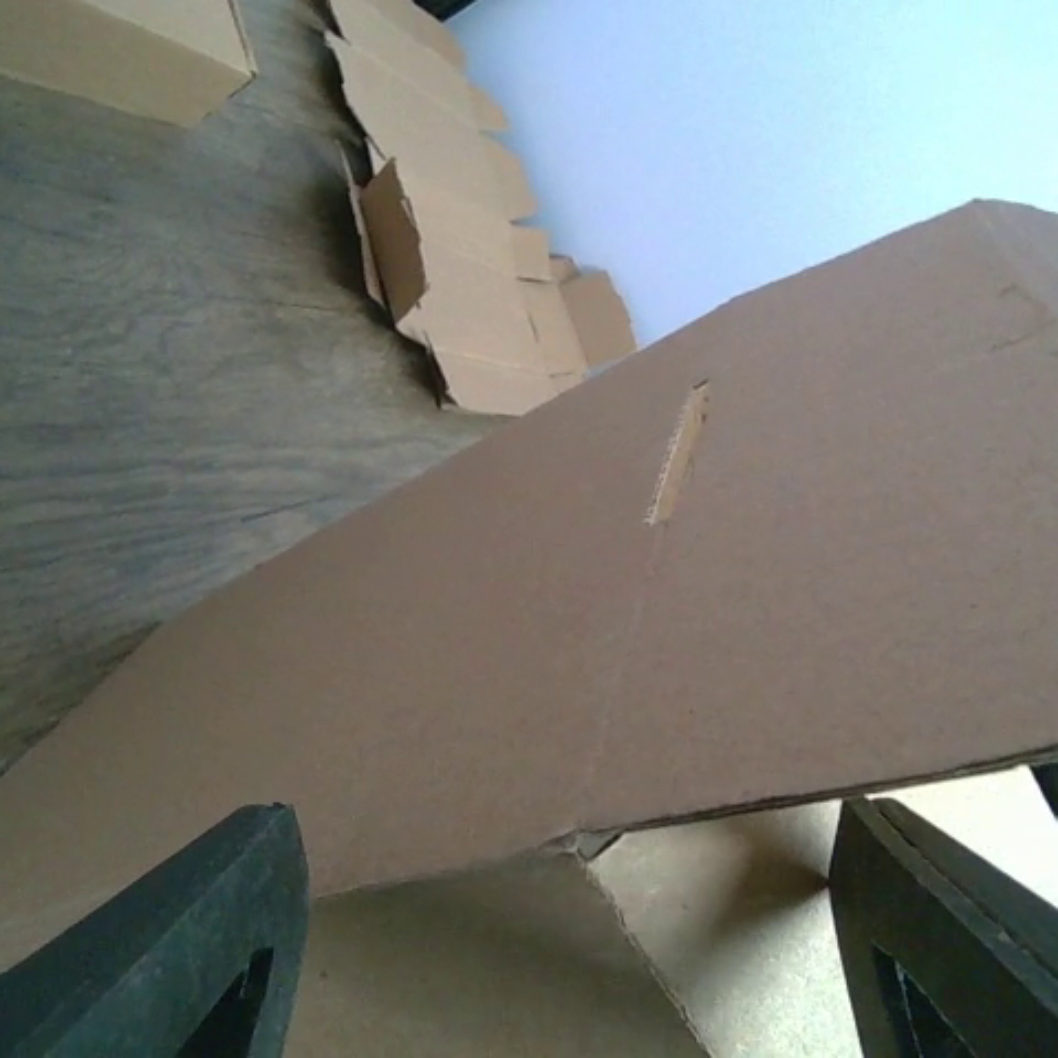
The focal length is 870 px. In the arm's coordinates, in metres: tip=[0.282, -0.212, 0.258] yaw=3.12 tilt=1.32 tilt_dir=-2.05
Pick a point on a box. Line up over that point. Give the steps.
Box: pixel (911, 519)
Going straight down, the gripper lands: left of the image
Gap right in the image ~ 0.001 m
Gap up in the image ~ 0.030 m
Image right, in the arm's axes = (cos(yaw), sin(yaw)) = (cos(3.12), sin(3.12)) = (-1.000, 0.022)
Image up, in the arm's axes = (-sin(yaw), cos(yaw)) = (-0.022, -1.000)
Move = gap right * image right + gap up * image up = 0.001 * (-1.000, 0.022) + 0.030 * (-0.022, -1.000) = (-0.002, -0.030) m
Goal = tip + move = (0.282, -0.212) + (-0.002, -0.030) = (0.280, -0.242) m
Distance to move = sqrt((-0.002)**2 + (-0.030)**2) = 0.030 m
Already lined up (within 0.02 m)? 0.030 >= 0.02, so no
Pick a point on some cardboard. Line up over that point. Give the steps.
Cardboard: pixel (166, 60)
Going straight down, the gripper lands: left of the image
Gap right in the image ~ -0.012 m (measured in the arm's xy plane; from this camera angle, the point appears right of the landing spot)
Gap up in the image ~ 0.377 m
Image right, in the arm's axes = (cos(yaw), sin(yaw)) = (cos(3.12), sin(3.12)) = (-1.000, 0.022)
Image up, in the arm's axes = (-sin(yaw), cos(yaw)) = (-0.022, -1.000)
Move = gap right * image right + gap up * image up = -0.012 * (-1.000, 0.022) + 0.377 * (-0.022, -1.000) = (0.004, -0.377) m
Goal = tip + move = (0.282, -0.212) + (0.004, -0.377) = (0.286, -0.589) m
Distance to move = sqrt(0.004**2 + (-0.377)**2) = 0.377 m
Already lined up (within 0.02 m)? 0.377 >= 0.02, so no
